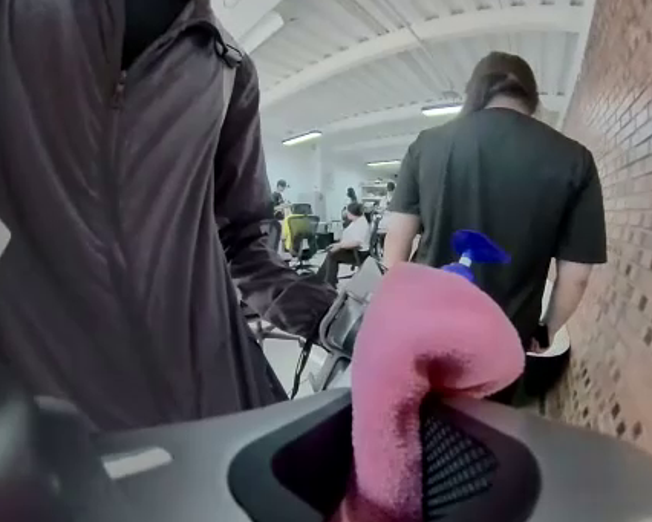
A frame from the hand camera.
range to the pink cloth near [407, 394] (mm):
72
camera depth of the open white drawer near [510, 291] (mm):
No open white drawer visible.
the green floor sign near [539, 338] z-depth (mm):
Can't see any green floor sign.
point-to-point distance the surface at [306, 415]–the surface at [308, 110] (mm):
4699
